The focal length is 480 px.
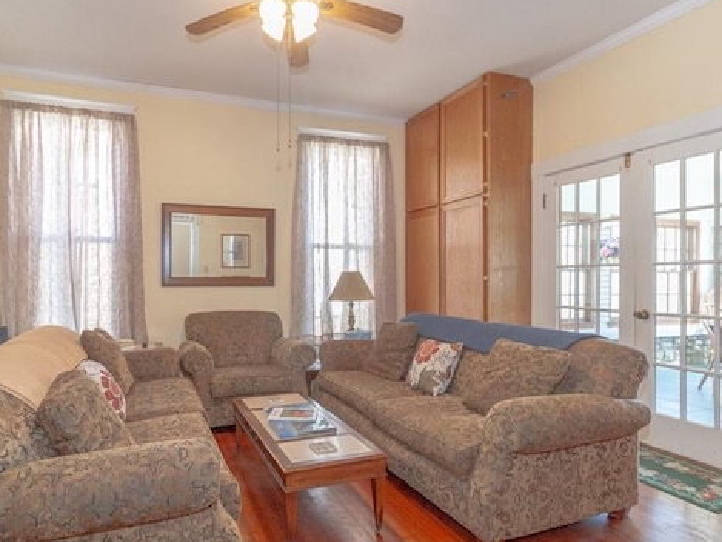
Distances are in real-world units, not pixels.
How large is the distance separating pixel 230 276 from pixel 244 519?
8.60ft

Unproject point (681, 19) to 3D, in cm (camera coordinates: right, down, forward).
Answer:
(202, -160, 339)

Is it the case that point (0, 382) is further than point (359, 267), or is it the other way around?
point (359, 267)

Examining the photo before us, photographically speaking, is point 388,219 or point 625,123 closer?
point 625,123

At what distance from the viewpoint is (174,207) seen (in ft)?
14.0

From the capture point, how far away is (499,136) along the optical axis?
4328 mm

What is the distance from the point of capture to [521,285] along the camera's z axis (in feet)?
14.5

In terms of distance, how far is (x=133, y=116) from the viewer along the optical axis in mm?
4108

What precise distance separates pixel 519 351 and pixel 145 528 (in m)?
2.00

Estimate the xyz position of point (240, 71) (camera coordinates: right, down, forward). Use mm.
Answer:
(-1017, -1664, 4012)

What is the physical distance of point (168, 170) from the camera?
4299mm

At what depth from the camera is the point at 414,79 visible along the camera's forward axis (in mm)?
4343

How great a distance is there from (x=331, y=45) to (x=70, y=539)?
3468mm

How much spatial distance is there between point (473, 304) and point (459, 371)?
4.59ft

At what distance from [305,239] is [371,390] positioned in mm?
2068

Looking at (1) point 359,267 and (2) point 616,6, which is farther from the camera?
(1) point 359,267

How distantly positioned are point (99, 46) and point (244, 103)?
56.1 inches

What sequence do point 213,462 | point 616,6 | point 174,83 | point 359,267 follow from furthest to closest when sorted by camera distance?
point 359,267 > point 174,83 > point 616,6 > point 213,462

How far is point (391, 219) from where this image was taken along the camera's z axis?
5193 millimetres

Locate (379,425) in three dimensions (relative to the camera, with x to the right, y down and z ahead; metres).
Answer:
(0.10, 0.90, 2.79)

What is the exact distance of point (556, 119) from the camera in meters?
4.26

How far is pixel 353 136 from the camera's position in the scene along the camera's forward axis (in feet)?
16.7

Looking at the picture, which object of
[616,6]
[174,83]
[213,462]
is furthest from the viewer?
[174,83]
